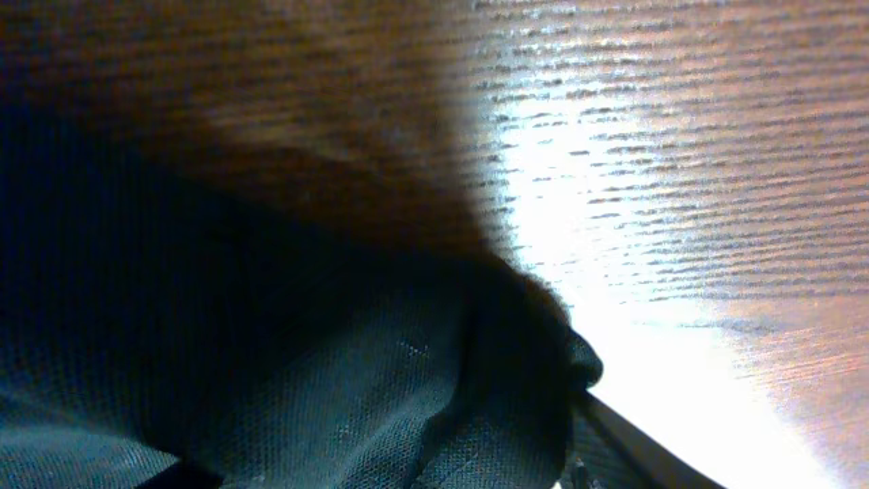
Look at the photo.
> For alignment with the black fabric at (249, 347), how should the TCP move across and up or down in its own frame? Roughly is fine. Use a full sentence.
Pointing the fingers straight at the black fabric at (249, 347) calls for a shift of 3 cm left and 3 cm up.
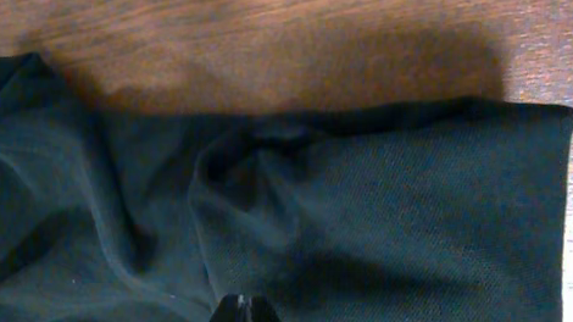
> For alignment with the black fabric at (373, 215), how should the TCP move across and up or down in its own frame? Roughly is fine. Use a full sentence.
Pointing the fingers straight at the black fabric at (373, 215) calls for a shift of 4 cm right and 0 cm up.
